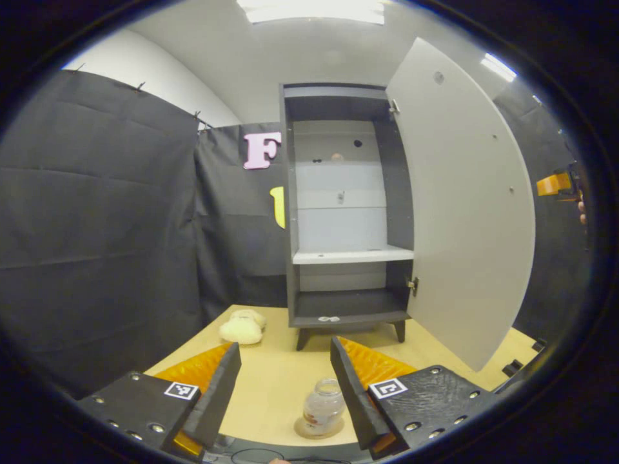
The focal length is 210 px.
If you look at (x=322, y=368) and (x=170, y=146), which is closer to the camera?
(x=322, y=368)

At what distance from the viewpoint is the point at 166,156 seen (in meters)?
1.039

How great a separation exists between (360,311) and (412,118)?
69.8cm

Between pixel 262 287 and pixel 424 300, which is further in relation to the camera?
pixel 262 287

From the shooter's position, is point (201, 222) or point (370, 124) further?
point (201, 222)

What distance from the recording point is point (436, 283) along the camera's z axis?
424 mm

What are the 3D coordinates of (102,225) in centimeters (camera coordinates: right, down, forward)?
(-93.6, -3.8, 58.5)

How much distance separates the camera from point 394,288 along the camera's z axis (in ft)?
2.412

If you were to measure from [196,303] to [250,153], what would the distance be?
4.196ft

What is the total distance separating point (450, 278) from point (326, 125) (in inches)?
34.41

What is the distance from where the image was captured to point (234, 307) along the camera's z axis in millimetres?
1024

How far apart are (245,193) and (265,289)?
731 millimetres

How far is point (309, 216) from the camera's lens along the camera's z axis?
86.6 cm

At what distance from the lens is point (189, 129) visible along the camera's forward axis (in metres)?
1.282

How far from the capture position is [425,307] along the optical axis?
1.510 ft

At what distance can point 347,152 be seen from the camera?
0.865m

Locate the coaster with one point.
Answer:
(309, 430)

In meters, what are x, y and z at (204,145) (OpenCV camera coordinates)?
(-0.828, -0.818, 1.385)
